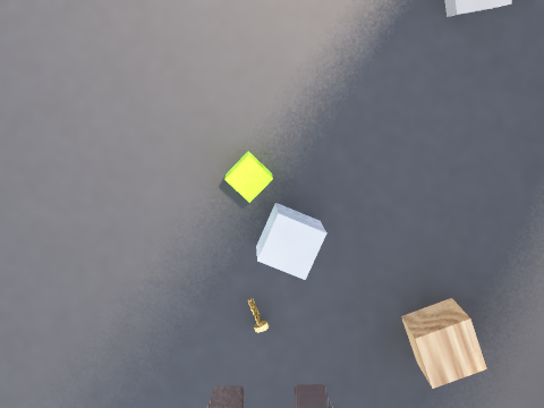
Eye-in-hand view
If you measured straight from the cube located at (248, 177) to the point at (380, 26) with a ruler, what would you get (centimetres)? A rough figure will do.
12

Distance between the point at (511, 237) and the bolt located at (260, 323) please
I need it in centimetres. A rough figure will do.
18

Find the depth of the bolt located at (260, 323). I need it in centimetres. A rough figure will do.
42

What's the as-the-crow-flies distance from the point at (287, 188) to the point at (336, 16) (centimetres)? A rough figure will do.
11

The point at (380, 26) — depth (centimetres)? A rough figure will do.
39

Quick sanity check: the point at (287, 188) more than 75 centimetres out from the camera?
no

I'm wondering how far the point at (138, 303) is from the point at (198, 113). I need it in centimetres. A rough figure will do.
13

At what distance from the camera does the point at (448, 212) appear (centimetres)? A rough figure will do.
42

